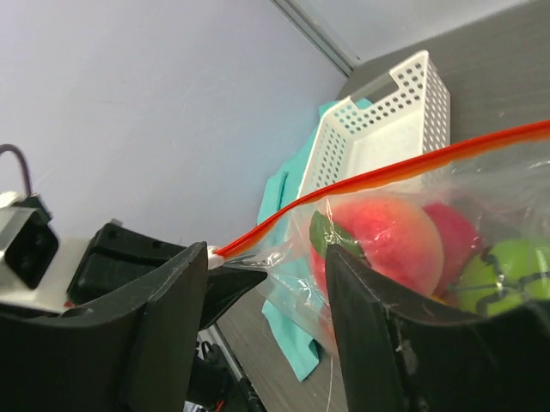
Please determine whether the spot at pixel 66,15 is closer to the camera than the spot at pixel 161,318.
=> nope
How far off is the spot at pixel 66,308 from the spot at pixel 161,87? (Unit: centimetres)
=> 63.3 cm
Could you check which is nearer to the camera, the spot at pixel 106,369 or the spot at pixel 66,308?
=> the spot at pixel 106,369
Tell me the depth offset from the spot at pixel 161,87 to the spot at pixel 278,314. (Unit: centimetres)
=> -21.3 cm
